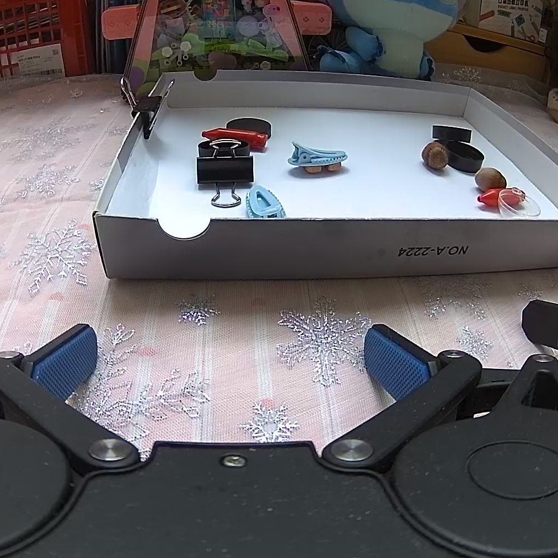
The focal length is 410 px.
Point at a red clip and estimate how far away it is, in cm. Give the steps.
Pixel: (243, 136)
Edge pixels: (208, 130), (266, 142)
Size in the image = sqrt((266 - 208)^2 + (142 - 130)^2) = 59 px
True size: about 4.2 cm
Distance = focal length * true size / size in the image = 410 * 4.2 / 59 = 29.2 cm
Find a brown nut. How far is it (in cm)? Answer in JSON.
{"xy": [436, 156], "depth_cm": 26.3}
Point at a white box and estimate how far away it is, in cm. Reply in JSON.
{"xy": [363, 240], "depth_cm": 16.7}
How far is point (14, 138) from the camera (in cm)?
30.9
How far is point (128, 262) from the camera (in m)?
0.174
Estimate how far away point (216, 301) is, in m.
0.174
